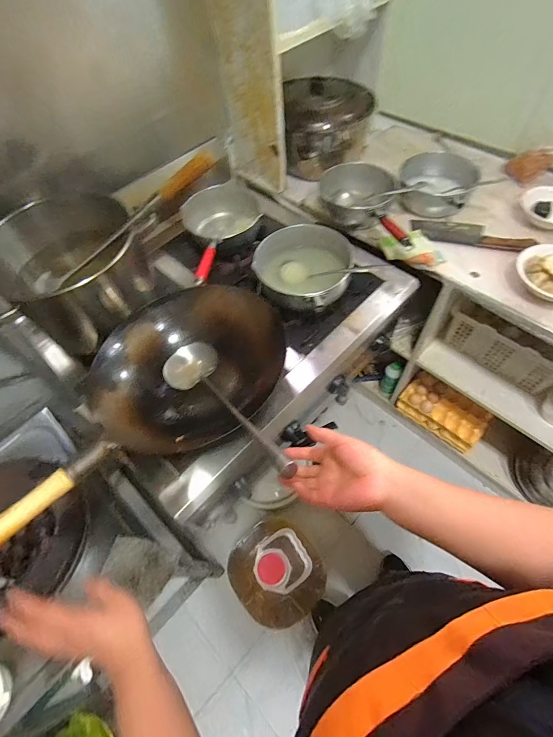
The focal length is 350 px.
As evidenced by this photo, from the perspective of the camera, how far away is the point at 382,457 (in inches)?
15.27

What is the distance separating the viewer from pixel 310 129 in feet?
3.099

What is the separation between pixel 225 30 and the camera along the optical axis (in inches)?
32.02

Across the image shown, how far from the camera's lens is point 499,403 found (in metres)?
0.980

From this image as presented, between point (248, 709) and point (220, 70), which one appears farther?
point (248, 709)

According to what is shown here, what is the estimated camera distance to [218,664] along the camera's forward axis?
3.412 feet

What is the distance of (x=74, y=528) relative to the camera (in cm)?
69.4

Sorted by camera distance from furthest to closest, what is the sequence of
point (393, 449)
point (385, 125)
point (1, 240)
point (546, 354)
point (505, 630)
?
1. point (393, 449)
2. point (385, 125)
3. point (546, 354)
4. point (1, 240)
5. point (505, 630)

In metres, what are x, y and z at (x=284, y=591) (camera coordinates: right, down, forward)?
(0.018, 0.492, 0.774)

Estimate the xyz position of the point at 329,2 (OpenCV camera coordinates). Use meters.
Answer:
(0.119, -0.830, 0.797)

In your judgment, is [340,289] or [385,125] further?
[385,125]

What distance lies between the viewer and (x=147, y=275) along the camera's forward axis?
77.0 centimetres

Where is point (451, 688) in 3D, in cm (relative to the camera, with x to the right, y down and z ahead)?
(9.7, 17.9, 19.6)

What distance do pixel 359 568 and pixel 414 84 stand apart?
5.480 ft

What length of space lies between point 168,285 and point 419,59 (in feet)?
3.946

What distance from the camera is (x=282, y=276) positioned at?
813 mm

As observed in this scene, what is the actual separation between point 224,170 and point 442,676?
116.7 cm

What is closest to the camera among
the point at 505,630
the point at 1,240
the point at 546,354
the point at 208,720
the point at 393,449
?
the point at 505,630

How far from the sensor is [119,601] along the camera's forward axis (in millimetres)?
387

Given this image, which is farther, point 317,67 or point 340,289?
point 317,67

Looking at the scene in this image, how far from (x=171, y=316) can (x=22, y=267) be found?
0.326 metres

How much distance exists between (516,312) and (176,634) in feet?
4.130

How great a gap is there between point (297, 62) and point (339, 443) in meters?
1.155
